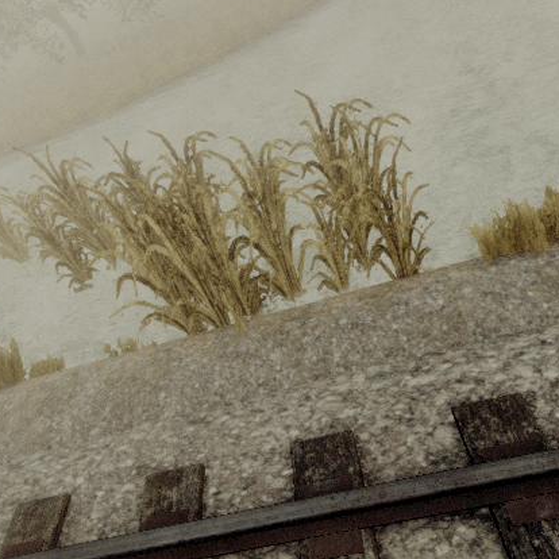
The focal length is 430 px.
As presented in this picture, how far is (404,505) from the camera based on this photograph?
2143 mm

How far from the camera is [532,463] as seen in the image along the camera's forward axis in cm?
197

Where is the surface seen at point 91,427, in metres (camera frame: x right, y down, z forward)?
(-1.56, 1.24, 3.54)

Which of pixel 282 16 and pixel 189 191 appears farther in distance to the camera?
pixel 282 16

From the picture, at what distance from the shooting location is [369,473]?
2405mm

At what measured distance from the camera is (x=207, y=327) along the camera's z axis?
525 cm

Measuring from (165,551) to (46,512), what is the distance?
1026 millimetres

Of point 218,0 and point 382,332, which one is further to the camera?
point 218,0

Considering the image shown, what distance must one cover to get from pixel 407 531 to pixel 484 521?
1.23 feet

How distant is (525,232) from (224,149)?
692 centimetres

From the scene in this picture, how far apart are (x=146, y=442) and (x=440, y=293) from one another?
253 cm

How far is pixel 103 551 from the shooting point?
2.30 m

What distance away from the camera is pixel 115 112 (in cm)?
1394

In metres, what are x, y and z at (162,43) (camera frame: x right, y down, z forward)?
(-4.34, -8.72, 16.65)

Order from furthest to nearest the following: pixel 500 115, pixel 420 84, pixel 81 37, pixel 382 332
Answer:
pixel 81 37 > pixel 420 84 > pixel 500 115 > pixel 382 332

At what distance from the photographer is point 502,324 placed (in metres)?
3.05

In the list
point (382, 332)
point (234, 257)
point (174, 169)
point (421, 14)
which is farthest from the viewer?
point (421, 14)

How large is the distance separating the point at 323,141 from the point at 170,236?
2265 mm

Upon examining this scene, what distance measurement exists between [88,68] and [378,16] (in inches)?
490

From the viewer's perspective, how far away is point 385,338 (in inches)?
129

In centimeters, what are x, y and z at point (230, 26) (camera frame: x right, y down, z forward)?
(-171, -879, 1563)

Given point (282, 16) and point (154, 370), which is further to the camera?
point (282, 16)

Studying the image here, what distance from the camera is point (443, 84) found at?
8255mm
